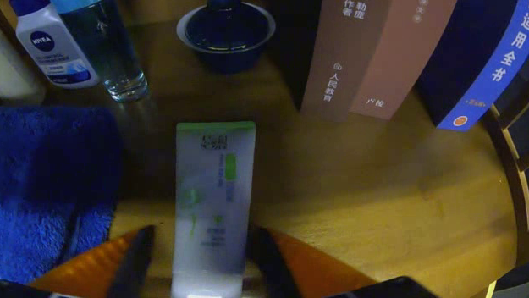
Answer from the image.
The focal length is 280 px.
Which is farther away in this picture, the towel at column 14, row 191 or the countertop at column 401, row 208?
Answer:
The farther one is the countertop.
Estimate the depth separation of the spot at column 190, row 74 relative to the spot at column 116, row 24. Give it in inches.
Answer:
The spot at column 190, row 74 is 2.7 inches farther back.
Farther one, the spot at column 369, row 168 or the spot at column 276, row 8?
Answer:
The spot at column 276, row 8, it's more distant.
